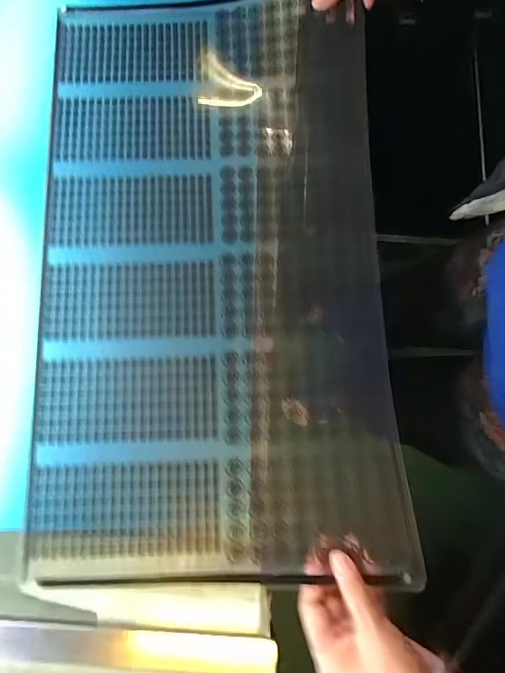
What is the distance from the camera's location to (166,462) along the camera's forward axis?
0.388 metres

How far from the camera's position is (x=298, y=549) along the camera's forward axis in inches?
15.28

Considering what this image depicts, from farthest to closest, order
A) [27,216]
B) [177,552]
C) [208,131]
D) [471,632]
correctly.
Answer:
[471,632] → [27,216] → [208,131] → [177,552]

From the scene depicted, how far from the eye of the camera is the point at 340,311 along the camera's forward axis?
1.424 feet

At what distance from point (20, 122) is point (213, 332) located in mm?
473

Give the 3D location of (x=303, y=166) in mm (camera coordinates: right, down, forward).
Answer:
(56, -192, 438)

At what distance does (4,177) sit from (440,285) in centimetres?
66.5

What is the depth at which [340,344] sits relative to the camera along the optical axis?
0.427 m

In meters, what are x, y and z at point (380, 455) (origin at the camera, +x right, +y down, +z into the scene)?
(0.119, 0.109, 0.401)

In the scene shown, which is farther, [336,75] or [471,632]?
[471,632]

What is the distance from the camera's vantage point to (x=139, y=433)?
0.389 meters

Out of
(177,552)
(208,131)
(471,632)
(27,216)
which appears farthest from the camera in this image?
(471,632)

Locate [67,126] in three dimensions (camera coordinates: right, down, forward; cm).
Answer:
(-21.1, -24.0, 41.8)

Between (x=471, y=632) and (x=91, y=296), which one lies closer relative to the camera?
(x=91, y=296)

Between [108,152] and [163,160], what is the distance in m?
0.063

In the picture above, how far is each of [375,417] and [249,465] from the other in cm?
13.2

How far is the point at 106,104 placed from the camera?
42.6 cm

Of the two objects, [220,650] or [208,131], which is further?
[208,131]

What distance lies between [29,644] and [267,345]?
1.100ft

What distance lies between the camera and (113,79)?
428 mm

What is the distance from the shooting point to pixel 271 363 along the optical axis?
41.0 centimetres

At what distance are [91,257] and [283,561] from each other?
34.4 cm

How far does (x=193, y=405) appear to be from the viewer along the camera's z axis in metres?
0.397
